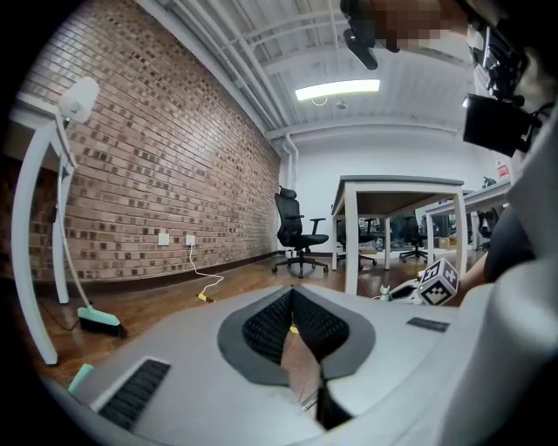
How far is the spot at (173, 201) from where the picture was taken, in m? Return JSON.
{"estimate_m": 0.89}
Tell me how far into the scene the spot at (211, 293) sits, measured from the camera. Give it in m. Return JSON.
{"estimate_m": 0.82}
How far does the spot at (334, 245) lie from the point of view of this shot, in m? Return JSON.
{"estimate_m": 1.62}
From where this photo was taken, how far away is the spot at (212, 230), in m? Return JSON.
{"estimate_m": 1.28}
